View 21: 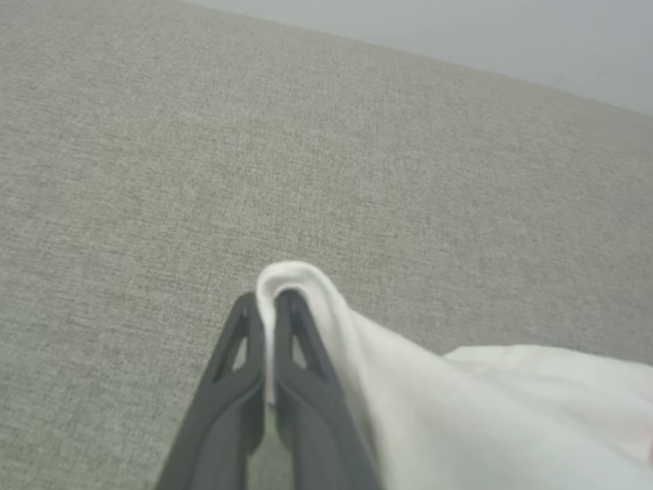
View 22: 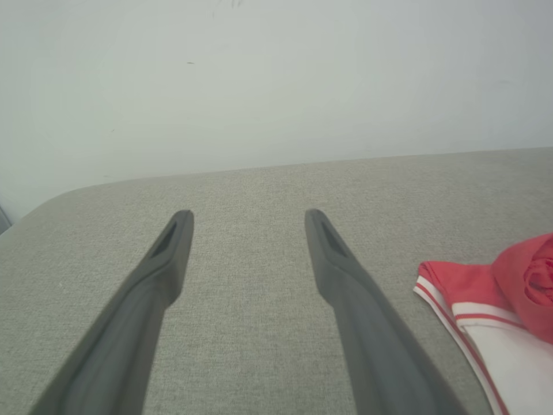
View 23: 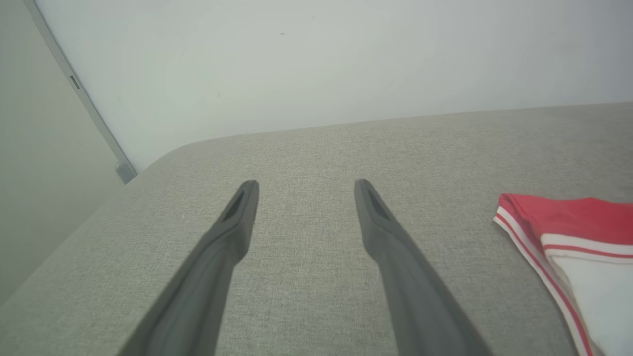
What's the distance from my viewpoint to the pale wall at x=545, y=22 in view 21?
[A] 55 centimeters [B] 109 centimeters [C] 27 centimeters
[A]
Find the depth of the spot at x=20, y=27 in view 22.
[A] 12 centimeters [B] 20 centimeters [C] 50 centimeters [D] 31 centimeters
[C]
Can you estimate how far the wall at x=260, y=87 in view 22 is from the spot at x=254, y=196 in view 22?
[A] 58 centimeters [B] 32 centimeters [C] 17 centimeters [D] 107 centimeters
[B]
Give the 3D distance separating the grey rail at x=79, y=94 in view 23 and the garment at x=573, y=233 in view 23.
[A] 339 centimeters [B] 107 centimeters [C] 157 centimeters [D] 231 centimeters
[B]
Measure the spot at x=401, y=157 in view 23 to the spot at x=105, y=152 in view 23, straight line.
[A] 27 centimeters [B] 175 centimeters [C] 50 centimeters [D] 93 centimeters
[D]
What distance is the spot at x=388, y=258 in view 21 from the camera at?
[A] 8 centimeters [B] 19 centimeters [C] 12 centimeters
[B]
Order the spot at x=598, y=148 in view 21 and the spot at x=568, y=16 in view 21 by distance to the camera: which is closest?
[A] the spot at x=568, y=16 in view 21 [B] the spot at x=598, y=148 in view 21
[B]
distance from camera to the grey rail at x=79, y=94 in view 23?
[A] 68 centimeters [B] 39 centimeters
[A]
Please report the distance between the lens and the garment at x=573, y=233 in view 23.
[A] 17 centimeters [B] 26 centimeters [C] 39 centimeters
[A]
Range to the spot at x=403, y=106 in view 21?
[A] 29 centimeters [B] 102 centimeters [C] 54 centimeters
[A]
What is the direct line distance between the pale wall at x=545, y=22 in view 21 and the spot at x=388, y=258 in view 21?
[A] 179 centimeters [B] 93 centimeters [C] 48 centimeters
[C]
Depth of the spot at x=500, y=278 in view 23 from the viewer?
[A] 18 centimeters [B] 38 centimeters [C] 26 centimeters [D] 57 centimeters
[A]
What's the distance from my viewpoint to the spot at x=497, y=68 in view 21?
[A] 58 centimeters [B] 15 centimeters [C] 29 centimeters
[A]
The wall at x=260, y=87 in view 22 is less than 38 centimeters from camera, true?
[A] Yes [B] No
[B]
